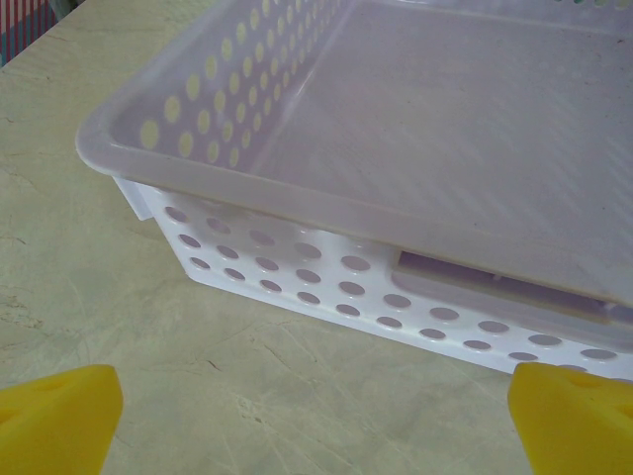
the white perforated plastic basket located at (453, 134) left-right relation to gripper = Right
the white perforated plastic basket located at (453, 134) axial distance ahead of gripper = 16.6 cm
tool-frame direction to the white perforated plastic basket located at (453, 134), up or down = Up
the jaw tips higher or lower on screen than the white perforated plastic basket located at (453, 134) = Lower
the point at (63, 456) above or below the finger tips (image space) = Below
